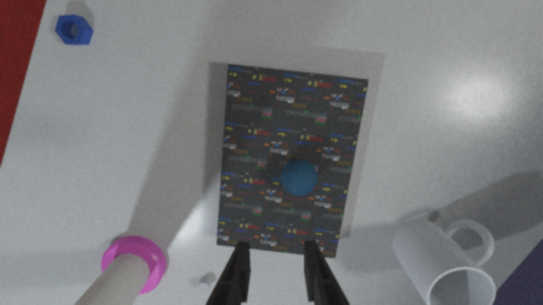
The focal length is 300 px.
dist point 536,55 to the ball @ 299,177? Approximately 0.319 metres.
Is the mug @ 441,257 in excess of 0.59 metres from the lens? No
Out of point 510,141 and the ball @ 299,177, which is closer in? The ball @ 299,177, I think.
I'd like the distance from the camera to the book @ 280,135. I'd say 0.358 metres.
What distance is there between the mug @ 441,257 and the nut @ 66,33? Around 0.509 metres.
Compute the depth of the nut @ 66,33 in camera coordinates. It's about 0.356 metres away.
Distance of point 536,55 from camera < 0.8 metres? Yes
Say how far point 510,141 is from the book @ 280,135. Somewhere around 0.296 metres.
